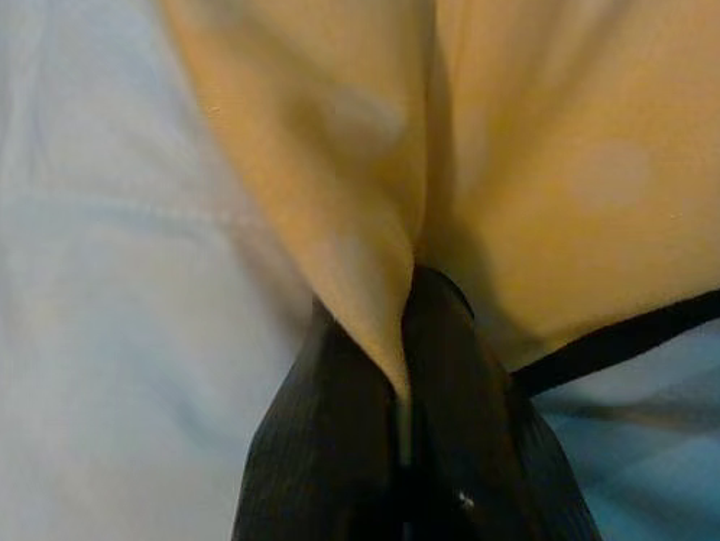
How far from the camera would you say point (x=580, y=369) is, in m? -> about 0.079 m
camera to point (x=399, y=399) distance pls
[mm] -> about 64 mm
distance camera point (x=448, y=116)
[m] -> about 0.086 m
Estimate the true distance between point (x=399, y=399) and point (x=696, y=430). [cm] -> about 4.9 cm
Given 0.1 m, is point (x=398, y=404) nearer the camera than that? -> yes
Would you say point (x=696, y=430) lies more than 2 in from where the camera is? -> yes
